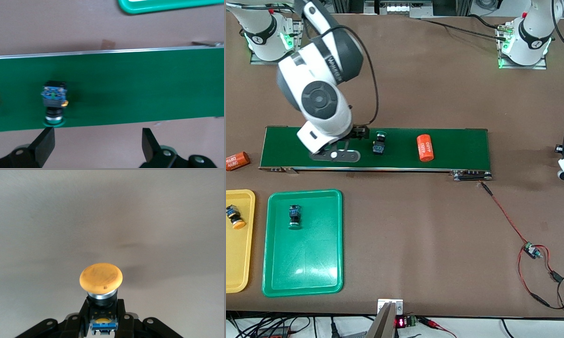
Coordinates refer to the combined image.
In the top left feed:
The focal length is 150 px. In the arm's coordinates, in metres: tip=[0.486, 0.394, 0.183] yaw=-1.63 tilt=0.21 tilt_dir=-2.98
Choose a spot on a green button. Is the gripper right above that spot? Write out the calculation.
Green button: pixel (54, 100)
Spot straight below the gripper: (99, 89)
Offset right in the image ≈ -0.074 m
Offset up in the image ≈ -0.003 m
Image right, in the arm's axes = (cos(yaw), sin(yaw)) = (cos(-1.63), sin(-1.63)) = (-0.059, -0.998)
Image up, in the arm's axes = (-sin(yaw), cos(yaw)) = (0.998, -0.059)
Move = offset right × image right + offset up × image up = -0.074 × (-0.059, -0.998) + (-0.003) × (0.998, -0.059) = (0.001, 0.074) m
New position = tip + move = (0.486, 0.394) + (0.001, 0.074) = (0.487, 0.468) m
Distance to move = √(0.001² + 0.074²) = 0.074 m
Lined up (within 0.02 m)? 0.074 ≥ 0.02, so no
